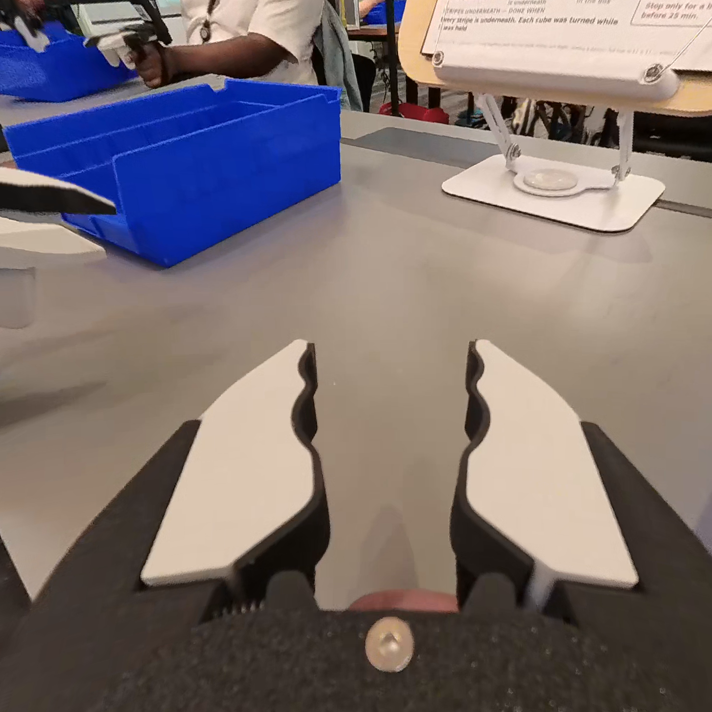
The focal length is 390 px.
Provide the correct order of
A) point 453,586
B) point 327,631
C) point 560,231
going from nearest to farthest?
point 327,631
point 453,586
point 560,231

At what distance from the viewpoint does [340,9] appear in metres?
1.320

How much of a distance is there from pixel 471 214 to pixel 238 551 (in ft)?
1.445

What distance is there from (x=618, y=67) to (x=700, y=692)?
384 millimetres

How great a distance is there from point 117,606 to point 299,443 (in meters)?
0.039

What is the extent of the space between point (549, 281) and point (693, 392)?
0.140m

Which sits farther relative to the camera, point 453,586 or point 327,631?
point 453,586

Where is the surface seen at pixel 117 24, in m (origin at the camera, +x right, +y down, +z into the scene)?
(-2.118, -2.999, 3.956)

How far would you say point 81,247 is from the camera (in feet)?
0.738

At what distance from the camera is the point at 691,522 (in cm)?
16.6

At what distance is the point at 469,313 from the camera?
0.303 metres

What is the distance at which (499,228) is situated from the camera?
40.4cm

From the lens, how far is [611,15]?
29.7 cm

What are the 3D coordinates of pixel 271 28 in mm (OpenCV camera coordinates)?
(-222, -900, 1157)

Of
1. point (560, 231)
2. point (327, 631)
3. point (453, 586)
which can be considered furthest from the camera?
point (560, 231)

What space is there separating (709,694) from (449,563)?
13.8 centimetres

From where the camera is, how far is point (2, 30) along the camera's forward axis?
4.009 ft

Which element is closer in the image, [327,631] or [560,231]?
[327,631]

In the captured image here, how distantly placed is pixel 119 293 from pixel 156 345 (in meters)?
0.100

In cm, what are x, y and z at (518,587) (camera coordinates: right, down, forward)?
(2.8, 3.9, 6.2)

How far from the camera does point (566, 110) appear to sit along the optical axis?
1.892 m

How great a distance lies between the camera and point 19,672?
5.3 centimetres
